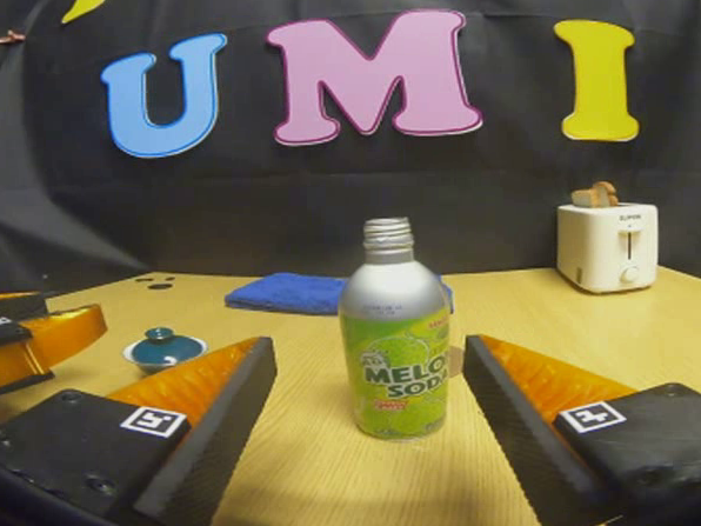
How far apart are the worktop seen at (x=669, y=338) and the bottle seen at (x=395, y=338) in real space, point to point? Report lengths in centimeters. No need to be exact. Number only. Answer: 35
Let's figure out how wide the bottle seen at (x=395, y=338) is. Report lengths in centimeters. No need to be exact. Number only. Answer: 6
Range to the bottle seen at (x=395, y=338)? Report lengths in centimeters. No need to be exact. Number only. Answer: 20
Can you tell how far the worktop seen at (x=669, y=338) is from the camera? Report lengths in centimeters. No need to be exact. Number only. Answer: 30
